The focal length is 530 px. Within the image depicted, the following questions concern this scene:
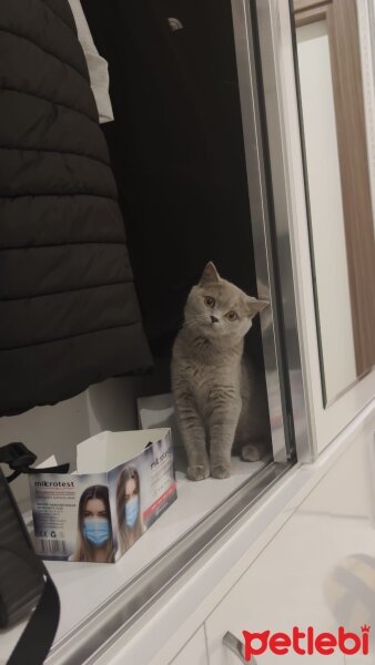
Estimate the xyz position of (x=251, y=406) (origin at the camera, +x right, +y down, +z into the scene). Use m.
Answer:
(0.13, 0.15, 1.04)

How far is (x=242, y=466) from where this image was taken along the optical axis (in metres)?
0.98

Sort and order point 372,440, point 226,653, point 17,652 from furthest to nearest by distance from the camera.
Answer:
point 372,440 → point 226,653 → point 17,652

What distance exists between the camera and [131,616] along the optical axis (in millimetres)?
525

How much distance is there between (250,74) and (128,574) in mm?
810

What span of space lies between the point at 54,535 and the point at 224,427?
38cm

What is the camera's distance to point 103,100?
2.64 ft

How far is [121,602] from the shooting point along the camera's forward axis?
0.55 metres

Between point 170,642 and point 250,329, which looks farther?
point 250,329

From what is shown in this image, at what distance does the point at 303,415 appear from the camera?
96 cm

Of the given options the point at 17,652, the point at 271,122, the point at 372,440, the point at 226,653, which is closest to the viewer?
the point at 17,652

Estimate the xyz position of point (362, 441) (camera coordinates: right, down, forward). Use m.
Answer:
(0.39, 0.24, 1.17)

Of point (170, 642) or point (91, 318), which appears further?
point (91, 318)

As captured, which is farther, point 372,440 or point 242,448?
point 372,440

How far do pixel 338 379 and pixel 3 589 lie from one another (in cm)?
81

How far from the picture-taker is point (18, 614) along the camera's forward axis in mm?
497

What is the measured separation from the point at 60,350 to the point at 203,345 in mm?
394

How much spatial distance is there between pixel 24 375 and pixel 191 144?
0.64 metres

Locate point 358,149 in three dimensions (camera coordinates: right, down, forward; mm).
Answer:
(440, -472, 1356)

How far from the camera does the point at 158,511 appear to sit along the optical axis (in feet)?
2.52

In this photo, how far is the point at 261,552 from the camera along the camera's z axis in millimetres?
705

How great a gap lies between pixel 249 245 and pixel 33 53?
0.54m

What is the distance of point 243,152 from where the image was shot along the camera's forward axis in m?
0.99
